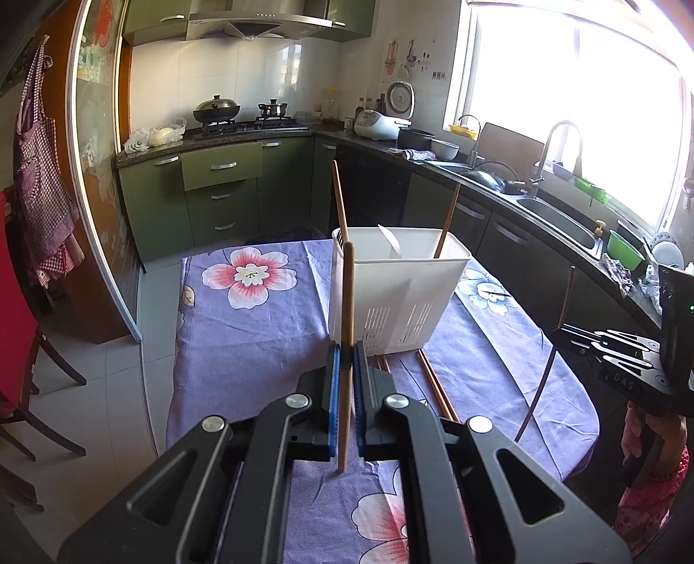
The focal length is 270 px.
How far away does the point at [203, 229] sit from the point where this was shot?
approximately 1.53 m
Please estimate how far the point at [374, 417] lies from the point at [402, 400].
approximately 0.01 m
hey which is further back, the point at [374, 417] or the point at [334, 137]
the point at [334, 137]
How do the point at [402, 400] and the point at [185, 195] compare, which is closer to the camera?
the point at [402, 400]
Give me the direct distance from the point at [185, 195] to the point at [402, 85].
approximately 1.47 m
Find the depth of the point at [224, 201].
approximately 1.49 m
